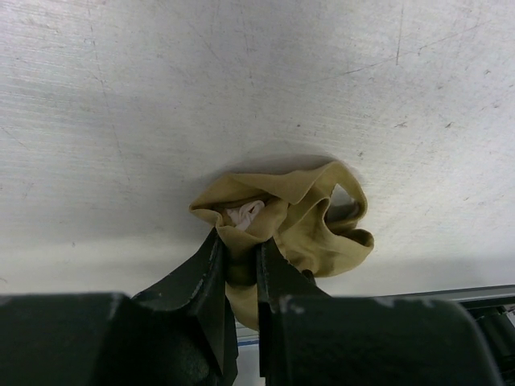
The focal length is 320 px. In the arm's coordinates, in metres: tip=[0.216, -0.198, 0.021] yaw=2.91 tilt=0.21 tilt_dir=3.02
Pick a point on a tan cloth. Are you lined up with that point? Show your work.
Tan cloth: pixel (317, 245)
Spot straight below the gripper: (245, 233)
Offset right in the picture: about 0.040 m
Offset up in the picture: about -0.026 m
Picture right, in the arm's axes = (cos(yaw), sin(yaw)) = (cos(2.91), sin(2.91)) = (-0.973, 0.230)
Picture up, in the arm's axes = (-sin(yaw), cos(yaw)) = (-0.230, -0.973)
Move = offset right * picture right + offset up * picture up = 0.040 * (-0.973, 0.230) + (-0.026) * (-0.230, -0.973) = (-0.033, 0.034) m
Target = tip + move = (0.216, -0.198) + (-0.033, 0.034) = (0.183, -0.164) m
Distance to move = sqrt((-0.033)^2 + 0.034^2) = 0.047 m
Lined up (within 0.02 m)? 0.047 >= 0.02, so no
